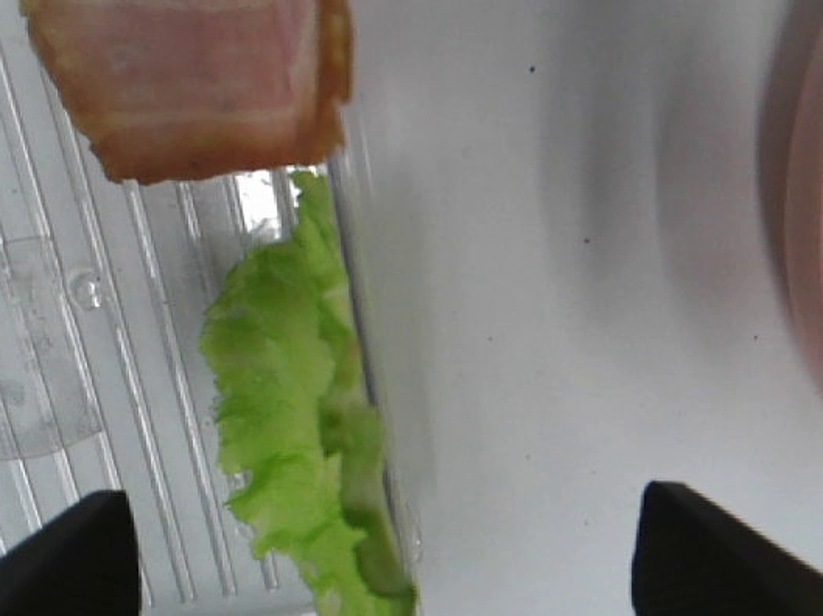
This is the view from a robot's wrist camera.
Question: Give the horizontal offset in the image from the fingertips to the lettuce at (299, 427). Report lengths in centimeters. A rough figure will do.
Answer: Left 2 centimetres.

